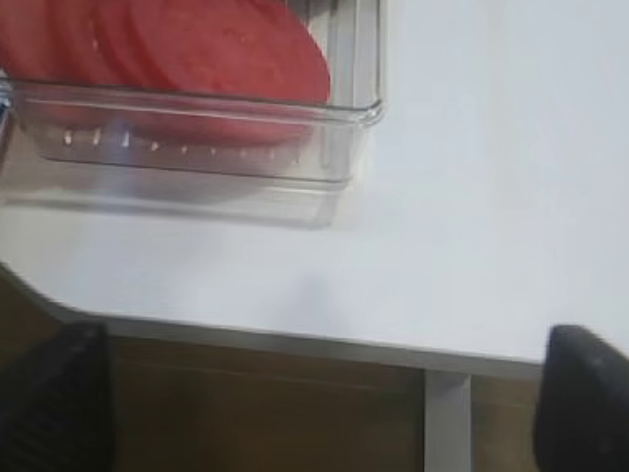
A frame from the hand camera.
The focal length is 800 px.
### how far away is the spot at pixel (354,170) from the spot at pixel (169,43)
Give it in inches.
Approx. 3.4 in

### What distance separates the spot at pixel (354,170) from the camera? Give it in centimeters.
Approx. 31.4 cm

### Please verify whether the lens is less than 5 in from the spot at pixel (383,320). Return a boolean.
False

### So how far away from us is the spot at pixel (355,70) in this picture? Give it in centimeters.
Approx. 33.7 cm

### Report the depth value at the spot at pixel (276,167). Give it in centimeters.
Approx. 30.5 cm

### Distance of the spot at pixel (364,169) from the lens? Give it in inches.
Approx. 12.4 in

